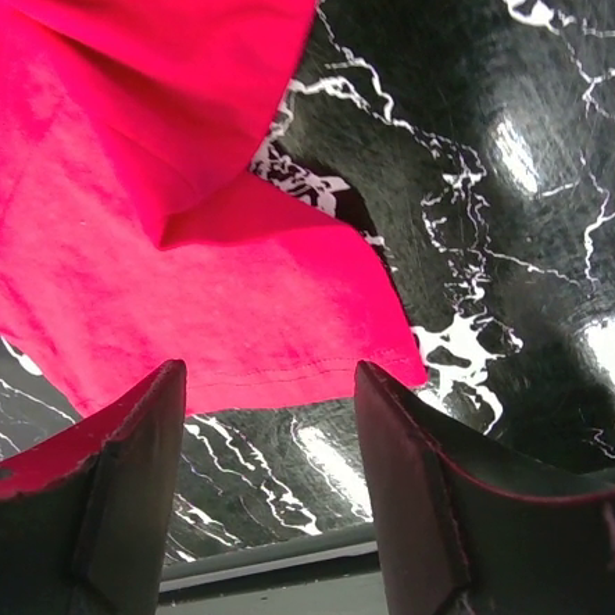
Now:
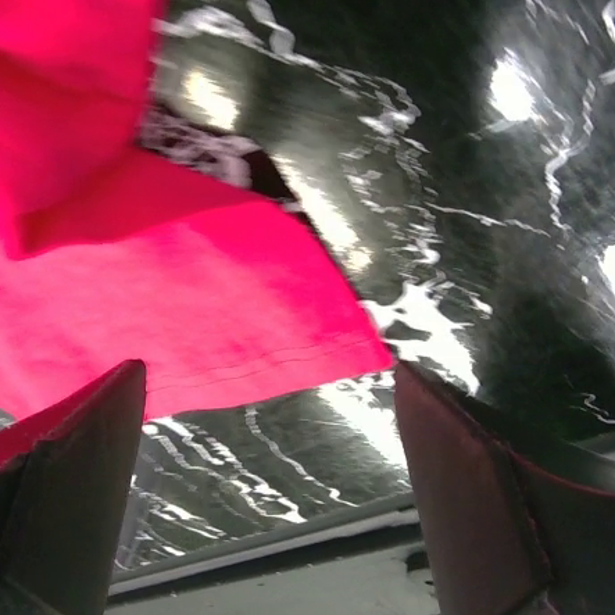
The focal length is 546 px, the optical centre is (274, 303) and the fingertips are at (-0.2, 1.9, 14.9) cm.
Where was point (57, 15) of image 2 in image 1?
[218, 67]
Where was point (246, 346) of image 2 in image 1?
[300, 352]
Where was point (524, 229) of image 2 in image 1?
[559, 278]
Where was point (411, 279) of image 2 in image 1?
[459, 311]
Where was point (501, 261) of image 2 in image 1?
[537, 304]
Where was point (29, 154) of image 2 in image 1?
[181, 169]
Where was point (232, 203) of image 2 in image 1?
[327, 228]
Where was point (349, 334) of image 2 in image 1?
[393, 350]
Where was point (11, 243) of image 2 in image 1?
[155, 237]
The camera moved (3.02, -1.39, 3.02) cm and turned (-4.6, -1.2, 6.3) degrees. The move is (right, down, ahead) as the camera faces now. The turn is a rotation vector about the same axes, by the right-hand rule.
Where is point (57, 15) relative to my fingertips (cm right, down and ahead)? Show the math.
Match in image 1: (218, 67)
Lens distortion: small
Without the rotation = (218, 67) rotated by (4.6, 1.2, -6.3) degrees = (199, 21)
Disparity in x = 199 − 57 = 142 px
Pixels from centre = 199 − 274 = -75 px
Depth = (focal length × move right − pixels from centre × move ahead) ÷ disparity = (546 × 3.02 − (-75) × 3.02) ÷ 142 = (1648.92 − (-226.5)) ÷ 142 = 1875.42 ÷ 142 = 13.2 cm
Right of the camera = (x − centre x) × depth ÷ focal length = (57 − 274) × 13.2 ÷ 546 = -5.2 cm
Down from the camera = (y − centre y) × depth ÷ focal length = (15 − 303) × 13.2 ÷ 546 = -7.0 cm
From the fingertips = (right, down, depth) − fingertips = (-5.2, -7.0, 13.2) − (-0.2, 1.9, 14.9) = (-5.0, -8.9, -1.7) cm
Is that point where the fingertips would close? no
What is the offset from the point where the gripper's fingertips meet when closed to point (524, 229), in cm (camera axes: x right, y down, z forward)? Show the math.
Match in image 1: (559, 278)
Lens distortion: small
Without the rotation = (559, 278) rotated by (4.6, 1.2, -6.3) degrees = (569, 201)
Disparity in x = 569 − 524 = 45 px
Pixels from centre = 569 − 274 = 295 px
Depth = (focal length × move right − pixels from centre × move ahead) ÷ disparity = (546 × 3.02 − 295 × 3.02) ÷ 45 = (1648.92 − 890.9) ÷ 45 = 758.02 ÷ 45 = 16.8 cm
Right of the camera = (x − centre x) × depth ÷ focal length = (524 − 274) × 16.8 ÷ 546 = 7.7 cm
Down from the camera = (y − centre y) × depth ÷ focal length = (229 − 303) × 16.8 ÷ 546 = -2.3 cm
From the fingertips = (right, down, depth) − fingertips = (7.7, -2.3, 16.8) − (-0.2, 1.9, 14.9) = (7.9, -4.2, 1.9) cm
Is that point where the fingertips would close? no
